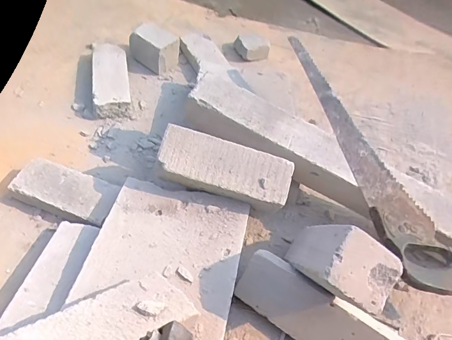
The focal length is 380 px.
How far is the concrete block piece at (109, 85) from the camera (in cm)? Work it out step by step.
Opposite edges: (108, 43), (112, 117)
Real size ≈ 16.5 cm
Size in pixels = sqrt((112 - 108)^2 + (117 - 43)^2) = 74 px
Distance = focal length * real size / size in pixels = 380 * 16.5 / 74 = 84.7 cm
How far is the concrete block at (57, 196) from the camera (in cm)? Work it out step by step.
Opposite edges: (16, 175), (110, 209)
Real size ≈ 16.5 cm
Size in pixels = sqrt((110 - 16)^2 + (209 - 175)^2) = 100 px
Distance = focal length * real size / size in pixels = 380 * 16.5 / 100 = 62.7 cm
